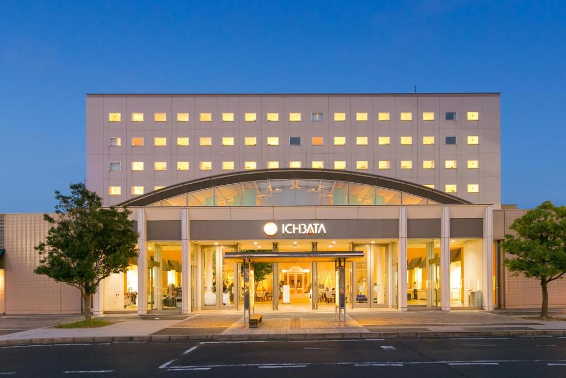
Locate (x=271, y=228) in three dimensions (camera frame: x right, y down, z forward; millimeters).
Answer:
(-638, 2138, 28312)

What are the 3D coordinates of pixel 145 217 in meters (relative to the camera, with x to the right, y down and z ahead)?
(-7.39, 1.52, 28.34)

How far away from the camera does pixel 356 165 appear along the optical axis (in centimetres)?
6094

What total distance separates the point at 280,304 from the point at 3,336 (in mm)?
16367

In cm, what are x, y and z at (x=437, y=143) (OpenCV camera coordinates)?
(1800, -528, 6141)

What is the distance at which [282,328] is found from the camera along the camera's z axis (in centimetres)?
2031

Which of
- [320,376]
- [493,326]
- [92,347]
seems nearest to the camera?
[320,376]

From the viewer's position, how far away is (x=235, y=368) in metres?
12.6

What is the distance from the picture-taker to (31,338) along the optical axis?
1838 cm

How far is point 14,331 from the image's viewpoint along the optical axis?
2088 cm

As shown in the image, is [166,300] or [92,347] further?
[166,300]

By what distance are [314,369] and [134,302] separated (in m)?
19.4

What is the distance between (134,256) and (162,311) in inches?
193

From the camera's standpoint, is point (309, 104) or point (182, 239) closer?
point (182, 239)

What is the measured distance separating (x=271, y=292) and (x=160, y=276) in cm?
769

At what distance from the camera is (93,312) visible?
2798 centimetres

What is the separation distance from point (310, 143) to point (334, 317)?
1503 inches

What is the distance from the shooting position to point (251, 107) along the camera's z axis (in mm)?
61219

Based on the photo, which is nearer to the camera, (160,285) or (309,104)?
(160,285)

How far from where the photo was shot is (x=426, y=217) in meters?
28.3

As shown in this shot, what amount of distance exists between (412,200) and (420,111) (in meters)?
34.8

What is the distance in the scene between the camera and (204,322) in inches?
913

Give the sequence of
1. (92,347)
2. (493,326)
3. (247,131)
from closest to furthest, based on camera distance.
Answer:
(92,347) → (493,326) → (247,131)
